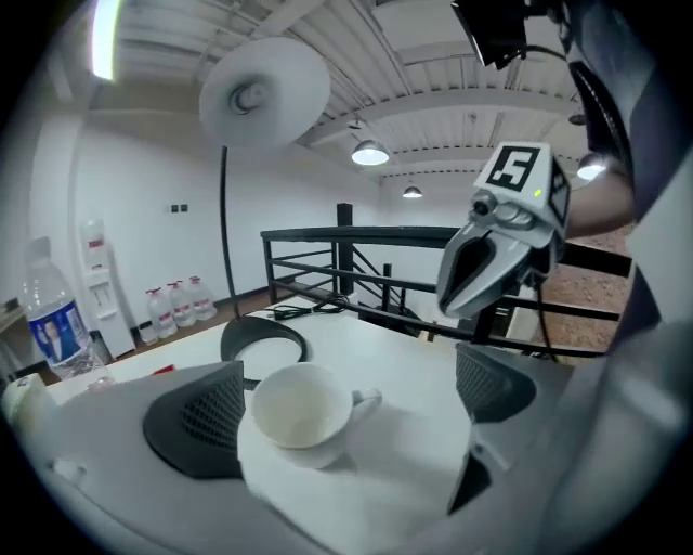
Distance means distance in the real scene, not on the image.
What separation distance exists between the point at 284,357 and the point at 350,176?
4.29 meters

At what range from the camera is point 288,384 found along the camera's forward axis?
0.426 feet

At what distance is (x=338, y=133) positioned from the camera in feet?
7.29

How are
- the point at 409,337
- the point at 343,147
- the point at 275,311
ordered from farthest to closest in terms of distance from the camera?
the point at 343,147
the point at 275,311
the point at 409,337

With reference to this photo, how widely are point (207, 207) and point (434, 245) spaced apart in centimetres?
252.1

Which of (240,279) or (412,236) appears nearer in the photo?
(412,236)

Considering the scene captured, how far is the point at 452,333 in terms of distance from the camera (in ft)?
1.79

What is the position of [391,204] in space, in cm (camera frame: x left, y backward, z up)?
(-123.2, -470.5, 212.8)

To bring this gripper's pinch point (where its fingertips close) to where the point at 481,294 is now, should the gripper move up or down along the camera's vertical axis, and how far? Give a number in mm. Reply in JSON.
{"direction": "up", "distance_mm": 34}

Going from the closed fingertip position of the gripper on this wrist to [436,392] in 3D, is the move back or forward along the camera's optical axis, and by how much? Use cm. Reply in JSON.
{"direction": "forward", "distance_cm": 6.7}

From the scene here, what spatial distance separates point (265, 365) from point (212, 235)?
93.02 inches

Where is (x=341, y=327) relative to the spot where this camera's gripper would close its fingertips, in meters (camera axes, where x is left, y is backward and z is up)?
(0.028, -0.234, -0.064)

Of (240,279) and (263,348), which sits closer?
(263,348)

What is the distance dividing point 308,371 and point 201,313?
7.823 feet

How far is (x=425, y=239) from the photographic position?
1.878 feet

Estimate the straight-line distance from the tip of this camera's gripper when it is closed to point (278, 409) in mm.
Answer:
96

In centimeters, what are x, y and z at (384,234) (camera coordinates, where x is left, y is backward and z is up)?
(-13.9, -65.3, 16.1)

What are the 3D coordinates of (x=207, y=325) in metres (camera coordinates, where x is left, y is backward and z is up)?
(1.704, -1.527, -0.616)

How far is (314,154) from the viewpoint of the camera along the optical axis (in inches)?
108.34

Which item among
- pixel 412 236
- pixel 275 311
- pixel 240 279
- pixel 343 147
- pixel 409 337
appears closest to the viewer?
pixel 409 337

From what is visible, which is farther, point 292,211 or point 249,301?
point 292,211

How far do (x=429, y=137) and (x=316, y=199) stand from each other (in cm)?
260.4

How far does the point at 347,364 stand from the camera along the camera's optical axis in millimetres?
241

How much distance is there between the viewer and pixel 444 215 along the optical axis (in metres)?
3.95

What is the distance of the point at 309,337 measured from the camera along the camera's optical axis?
30.8cm

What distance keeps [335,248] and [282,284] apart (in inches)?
35.10

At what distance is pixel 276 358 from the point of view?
24.6 centimetres
